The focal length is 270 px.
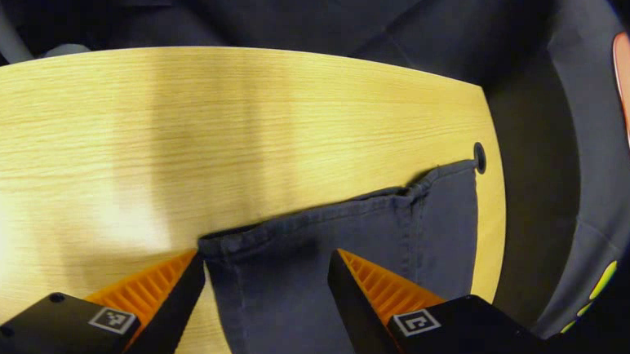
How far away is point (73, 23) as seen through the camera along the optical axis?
0.381 m

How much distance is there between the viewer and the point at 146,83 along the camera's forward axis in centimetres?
12.7

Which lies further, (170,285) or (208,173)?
(208,173)

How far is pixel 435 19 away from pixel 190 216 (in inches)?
24.67

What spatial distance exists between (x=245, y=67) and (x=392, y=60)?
577 mm

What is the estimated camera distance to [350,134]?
0.212 meters

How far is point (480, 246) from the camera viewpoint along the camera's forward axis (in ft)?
1.184

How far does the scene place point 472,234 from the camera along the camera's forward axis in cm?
32.5

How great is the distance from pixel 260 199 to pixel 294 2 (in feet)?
1.858

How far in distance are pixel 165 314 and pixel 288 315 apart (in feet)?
0.357

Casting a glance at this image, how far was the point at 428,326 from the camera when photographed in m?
0.067

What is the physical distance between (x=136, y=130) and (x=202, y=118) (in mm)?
43

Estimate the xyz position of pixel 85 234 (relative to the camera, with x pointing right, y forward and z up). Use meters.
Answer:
(-0.126, 0.102, -0.042)

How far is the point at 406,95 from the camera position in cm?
26.6

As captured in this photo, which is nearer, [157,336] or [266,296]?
[157,336]

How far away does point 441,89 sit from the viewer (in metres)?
0.316

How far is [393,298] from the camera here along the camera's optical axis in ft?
0.318

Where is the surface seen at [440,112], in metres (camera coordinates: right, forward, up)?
(0.166, 0.304, 0.090)

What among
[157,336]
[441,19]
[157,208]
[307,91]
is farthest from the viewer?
[441,19]

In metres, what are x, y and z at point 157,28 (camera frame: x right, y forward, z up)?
(-0.455, 0.552, 0.499)

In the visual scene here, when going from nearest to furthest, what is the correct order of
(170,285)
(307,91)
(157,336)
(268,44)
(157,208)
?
1. (157,336)
2. (170,285)
3. (157,208)
4. (307,91)
5. (268,44)

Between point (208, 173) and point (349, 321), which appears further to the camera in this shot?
point (208, 173)

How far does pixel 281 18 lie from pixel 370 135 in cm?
51.9
